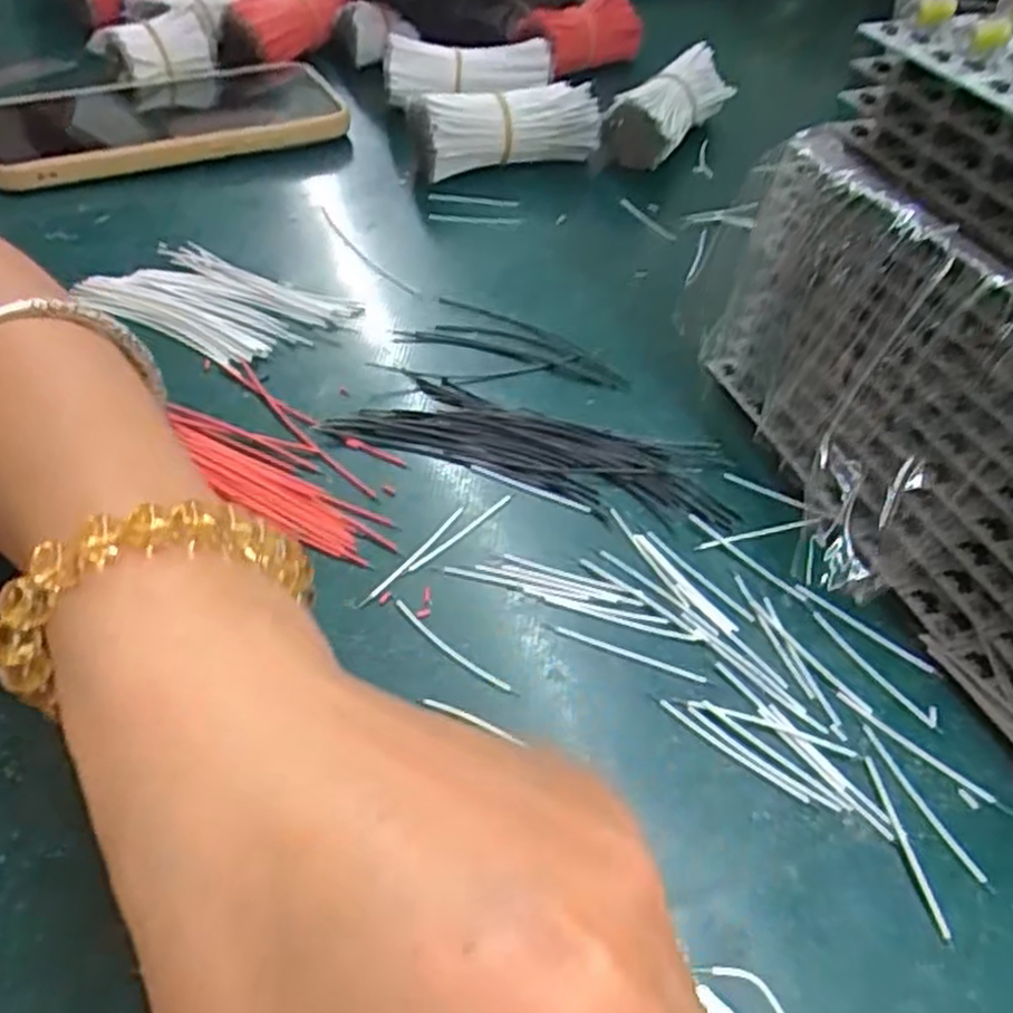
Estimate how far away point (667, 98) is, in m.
0.435
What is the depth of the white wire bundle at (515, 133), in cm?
41.7
